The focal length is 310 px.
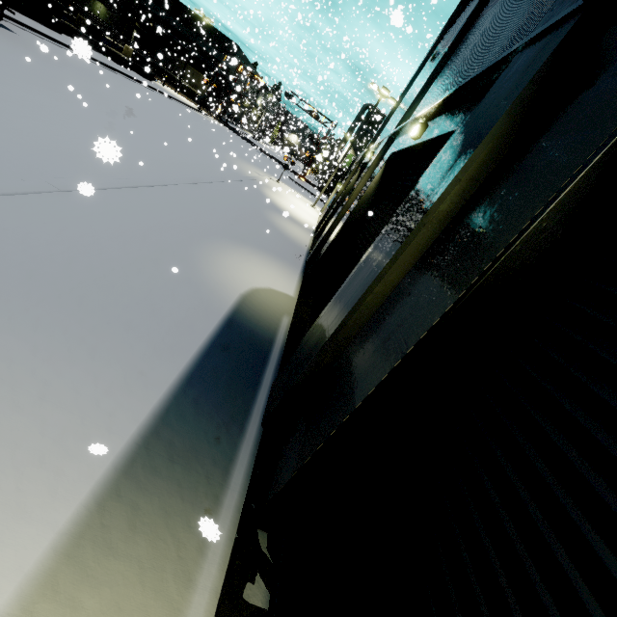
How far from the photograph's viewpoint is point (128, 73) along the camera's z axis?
2864 cm

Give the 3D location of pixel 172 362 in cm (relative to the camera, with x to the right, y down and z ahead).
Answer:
(-176, 69, 398)

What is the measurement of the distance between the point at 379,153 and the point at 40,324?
962cm

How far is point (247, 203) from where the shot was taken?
13.7 metres

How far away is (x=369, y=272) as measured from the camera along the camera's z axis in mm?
3412

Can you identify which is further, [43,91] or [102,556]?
[43,91]

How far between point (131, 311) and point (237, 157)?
87.8ft

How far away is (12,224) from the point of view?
432cm

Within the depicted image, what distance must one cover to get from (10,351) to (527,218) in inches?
174

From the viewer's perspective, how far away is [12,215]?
14.7 feet

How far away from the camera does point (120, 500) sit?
2510 millimetres

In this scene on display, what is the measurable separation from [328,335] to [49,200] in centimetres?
549

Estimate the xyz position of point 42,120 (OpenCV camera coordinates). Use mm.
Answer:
(-7486, -5285, 8695)

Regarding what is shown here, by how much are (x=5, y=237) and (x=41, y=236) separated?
0.45 metres

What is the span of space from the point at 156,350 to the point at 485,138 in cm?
422

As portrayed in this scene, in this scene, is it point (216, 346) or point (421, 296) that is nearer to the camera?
point (421, 296)

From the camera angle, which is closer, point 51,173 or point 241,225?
point 51,173

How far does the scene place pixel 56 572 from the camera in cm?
201

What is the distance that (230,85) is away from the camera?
5166 centimetres

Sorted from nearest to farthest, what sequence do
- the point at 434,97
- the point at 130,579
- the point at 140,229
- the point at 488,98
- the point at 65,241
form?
the point at 130,579 < the point at 488,98 < the point at 65,241 < the point at 140,229 < the point at 434,97

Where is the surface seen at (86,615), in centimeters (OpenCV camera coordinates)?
(-140, 193, 194)

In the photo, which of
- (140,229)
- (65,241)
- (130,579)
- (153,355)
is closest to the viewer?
(130,579)

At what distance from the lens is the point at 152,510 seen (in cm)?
258
